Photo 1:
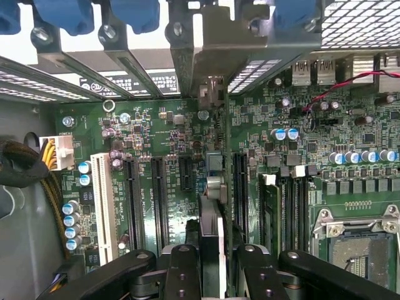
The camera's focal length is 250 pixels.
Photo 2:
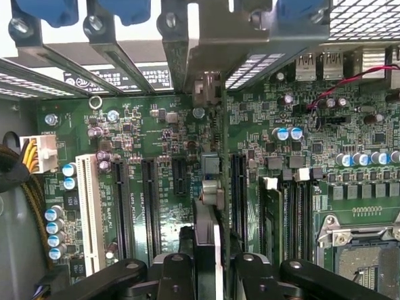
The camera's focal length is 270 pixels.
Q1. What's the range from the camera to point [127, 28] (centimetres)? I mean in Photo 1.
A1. 7.3

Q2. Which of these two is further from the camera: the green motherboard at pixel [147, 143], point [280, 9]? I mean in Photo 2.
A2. green motherboard at pixel [147, 143]

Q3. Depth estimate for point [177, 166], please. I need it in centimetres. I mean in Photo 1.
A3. 18.7

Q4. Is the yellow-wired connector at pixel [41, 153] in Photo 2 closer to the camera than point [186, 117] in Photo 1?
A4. yes

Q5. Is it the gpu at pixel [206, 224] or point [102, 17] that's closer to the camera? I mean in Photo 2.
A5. point [102, 17]

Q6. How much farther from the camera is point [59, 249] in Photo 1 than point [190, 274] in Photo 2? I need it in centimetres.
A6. 9.4

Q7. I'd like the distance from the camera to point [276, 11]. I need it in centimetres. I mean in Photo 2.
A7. 7.3

